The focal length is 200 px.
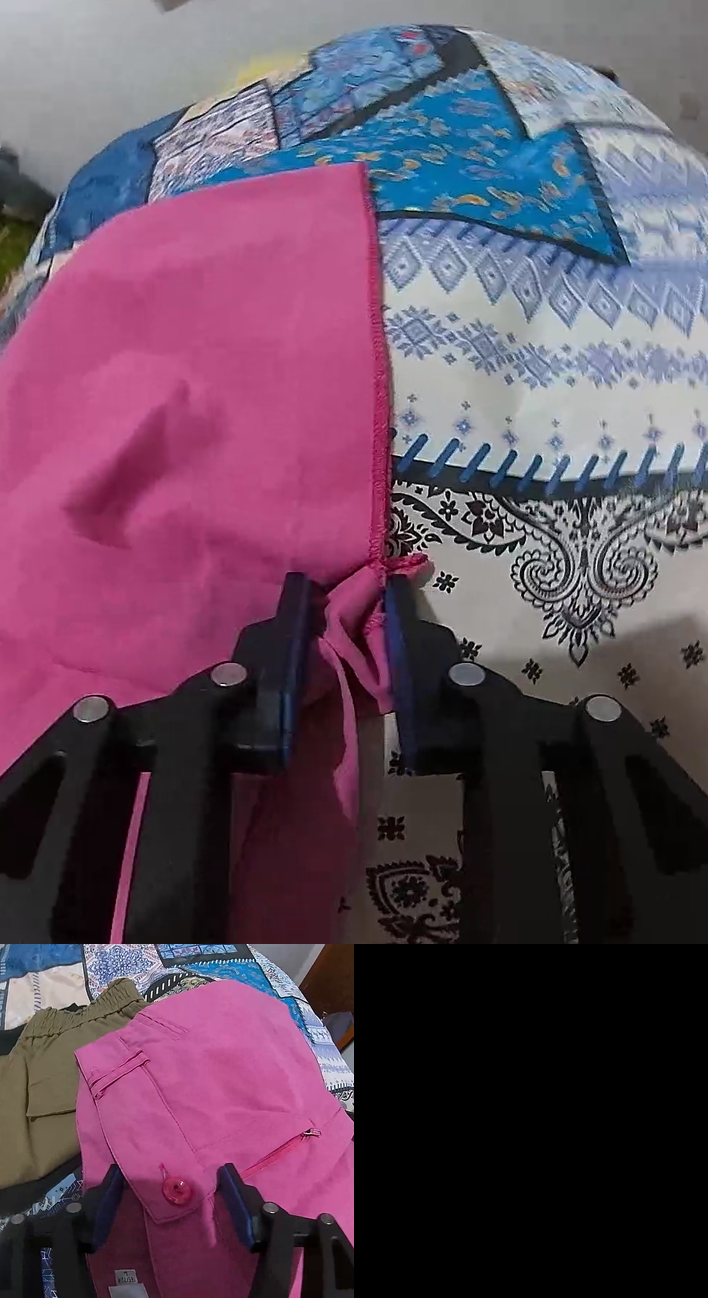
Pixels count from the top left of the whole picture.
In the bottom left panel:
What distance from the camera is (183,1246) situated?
9.1 centimetres

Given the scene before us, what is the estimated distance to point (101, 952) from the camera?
0.983 feet

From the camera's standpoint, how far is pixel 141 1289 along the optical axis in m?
0.080

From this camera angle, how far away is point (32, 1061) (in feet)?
0.590

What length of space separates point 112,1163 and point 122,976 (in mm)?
382

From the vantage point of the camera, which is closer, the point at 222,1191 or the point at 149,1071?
the point at 222,1191

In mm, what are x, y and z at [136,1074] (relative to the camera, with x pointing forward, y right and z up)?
(139, -28, 33)

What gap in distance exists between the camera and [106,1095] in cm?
13.2

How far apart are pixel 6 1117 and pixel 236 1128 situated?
8.16 inches

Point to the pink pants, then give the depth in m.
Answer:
(224,1088), 0.134 m

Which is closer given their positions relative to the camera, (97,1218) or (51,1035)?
(97,1218)

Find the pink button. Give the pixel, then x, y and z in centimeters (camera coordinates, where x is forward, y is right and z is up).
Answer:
(177, 1190), at (9.8, 0.0, -3.5)

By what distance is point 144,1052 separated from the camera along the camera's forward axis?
14.8 cm

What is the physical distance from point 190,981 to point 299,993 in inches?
13.26

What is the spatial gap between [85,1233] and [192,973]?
0.324 metres

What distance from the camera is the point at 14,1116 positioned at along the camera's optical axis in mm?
151

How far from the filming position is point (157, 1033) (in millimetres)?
155

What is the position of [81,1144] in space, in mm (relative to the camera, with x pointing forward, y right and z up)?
(122, -62, -15)

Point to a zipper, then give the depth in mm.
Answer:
(284, 1149), 117 mm

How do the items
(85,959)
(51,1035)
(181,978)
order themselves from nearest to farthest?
(51,1035)
(181,978)
(85,959)
